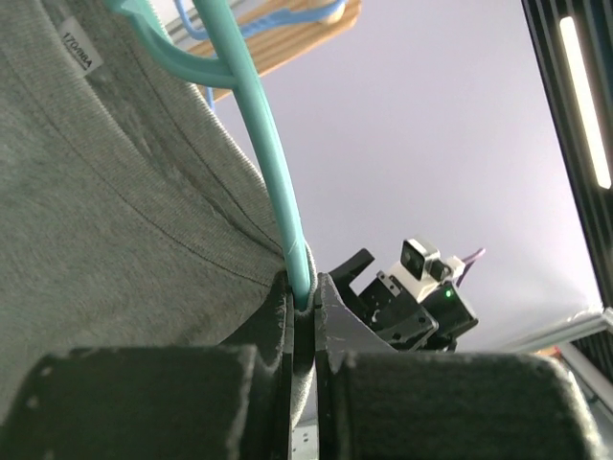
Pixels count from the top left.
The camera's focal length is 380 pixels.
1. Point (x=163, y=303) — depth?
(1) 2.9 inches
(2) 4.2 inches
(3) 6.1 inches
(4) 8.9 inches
3
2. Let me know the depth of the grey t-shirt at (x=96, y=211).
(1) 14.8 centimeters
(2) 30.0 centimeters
1
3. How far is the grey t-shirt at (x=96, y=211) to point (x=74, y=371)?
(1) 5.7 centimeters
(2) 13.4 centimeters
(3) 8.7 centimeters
2
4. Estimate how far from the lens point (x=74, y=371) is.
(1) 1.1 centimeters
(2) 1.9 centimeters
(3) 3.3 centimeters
3
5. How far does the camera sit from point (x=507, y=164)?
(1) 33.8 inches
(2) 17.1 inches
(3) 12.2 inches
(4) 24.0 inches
1
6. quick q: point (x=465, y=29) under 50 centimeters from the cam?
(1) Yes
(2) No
2
